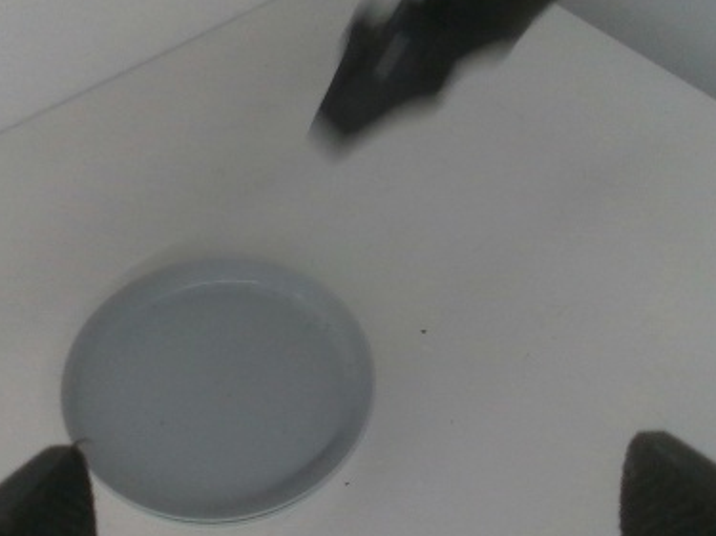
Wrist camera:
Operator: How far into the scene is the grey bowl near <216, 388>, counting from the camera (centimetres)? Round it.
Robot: 54 cm
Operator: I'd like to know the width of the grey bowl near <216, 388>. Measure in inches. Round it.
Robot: 7 in
